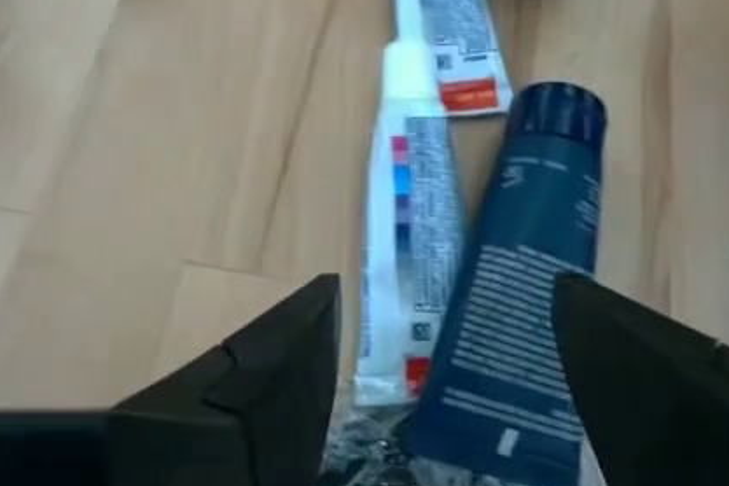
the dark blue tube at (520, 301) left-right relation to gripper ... right
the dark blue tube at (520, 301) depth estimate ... 0.137 metres
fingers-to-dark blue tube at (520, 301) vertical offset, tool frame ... down: 0.015 metres
